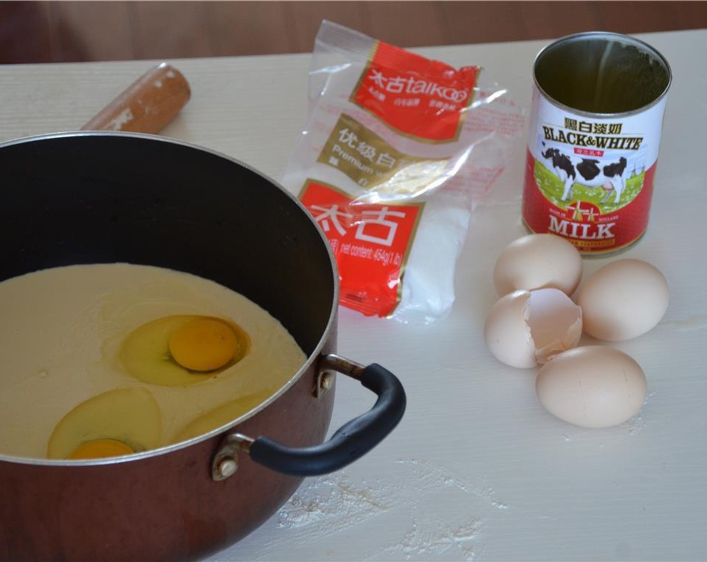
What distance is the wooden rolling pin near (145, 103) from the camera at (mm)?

935

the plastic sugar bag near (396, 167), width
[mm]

128

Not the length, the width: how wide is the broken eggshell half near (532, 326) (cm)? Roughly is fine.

4

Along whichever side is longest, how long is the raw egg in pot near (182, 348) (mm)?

66

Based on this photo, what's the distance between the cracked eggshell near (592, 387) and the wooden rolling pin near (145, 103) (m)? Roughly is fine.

0.33

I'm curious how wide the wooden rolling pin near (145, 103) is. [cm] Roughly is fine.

3

